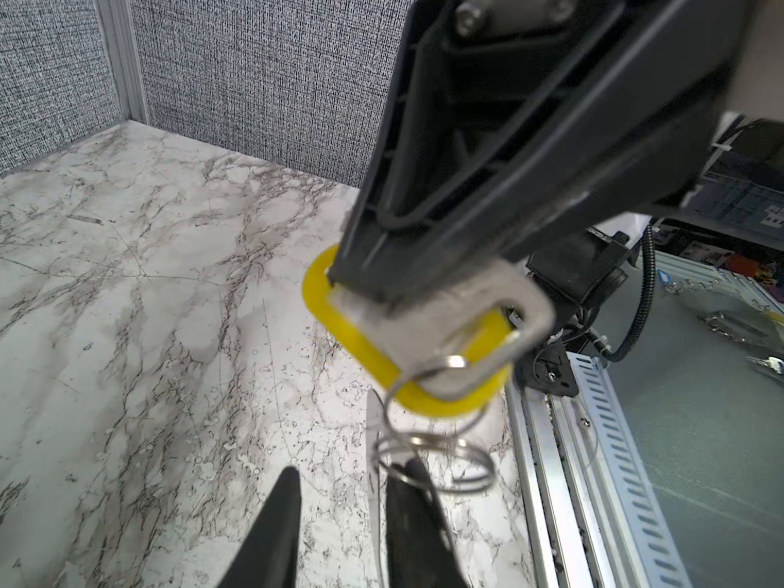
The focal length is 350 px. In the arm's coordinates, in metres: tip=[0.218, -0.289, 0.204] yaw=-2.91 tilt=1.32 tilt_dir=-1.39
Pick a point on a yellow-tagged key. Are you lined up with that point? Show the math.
Yellow-tagged key: pixel (346, 333)
Spot straight below the gripper: (338, 487)
Gap right in the picture ≈ -0.006 m (measured parallel to the ground, though from here the point appears right of the landing spot)
Gap up in the picture ≈ 0.008 m
Picture right, in the arm's axes = (cos(yaw), sin(yaw)) = (cos(-2.91), sin(-2.91)) = (-0.973, -0.230)
Picture up, in the arm's axes = (-sin(yaw), cos(yaw)) = (0.230, -0.973)
Move = gap right × picture right + gap up × picture up = -0.006 × (-0.973, -0.230) + 0.008 × (0.230, -0.973) = (0.008, -0.006) m
Target = tip + move = (0.218, -0.289) + (0.008, -0.006) = (0.226, -0.295) m
Length of the move = √(0.008² + (-0.006)²) = 0.010 m
Lined up (within 0.02 m)? 0.010 < 0.02, so yes
